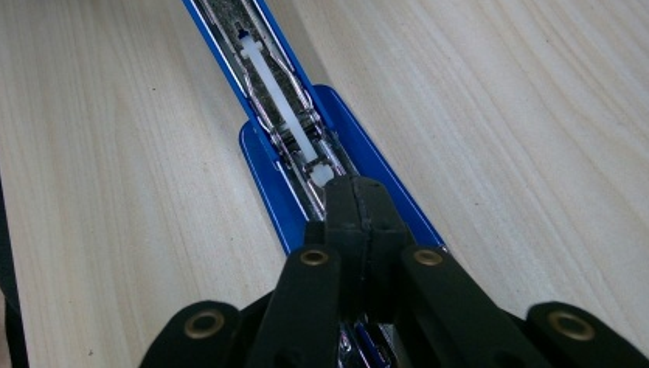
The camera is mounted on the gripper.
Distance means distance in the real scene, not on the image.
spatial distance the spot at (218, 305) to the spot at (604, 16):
19.9 centimeters.
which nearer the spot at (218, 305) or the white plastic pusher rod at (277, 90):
The spot at (218, 305).
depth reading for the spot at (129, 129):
16.5 centimeters.
